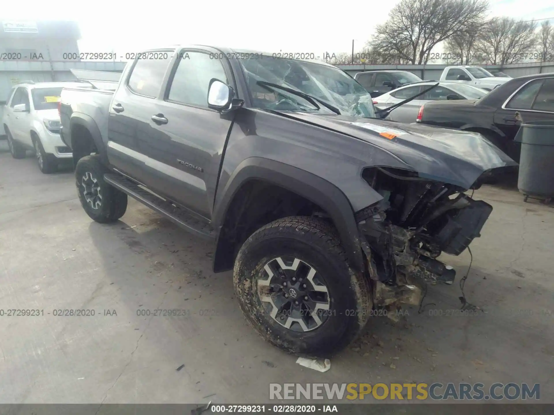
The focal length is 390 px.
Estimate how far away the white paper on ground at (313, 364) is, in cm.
251.4
